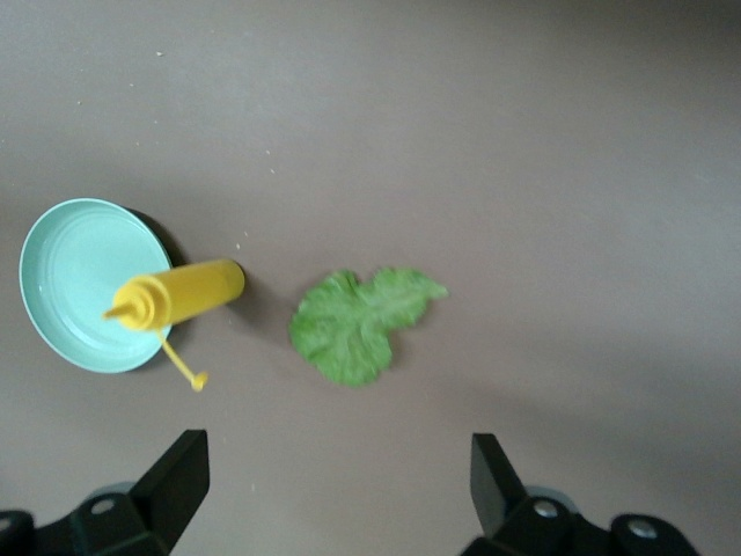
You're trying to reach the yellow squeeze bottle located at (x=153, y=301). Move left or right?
left

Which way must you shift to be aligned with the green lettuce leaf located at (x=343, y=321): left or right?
left

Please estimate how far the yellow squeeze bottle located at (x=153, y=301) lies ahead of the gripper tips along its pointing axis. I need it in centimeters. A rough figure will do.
19 centimeters

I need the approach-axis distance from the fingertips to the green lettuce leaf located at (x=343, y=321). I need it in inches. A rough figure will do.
12 inches

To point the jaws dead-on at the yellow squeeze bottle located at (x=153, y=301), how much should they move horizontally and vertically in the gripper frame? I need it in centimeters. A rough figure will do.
left: 16 centimeters and up: 2 centimeters

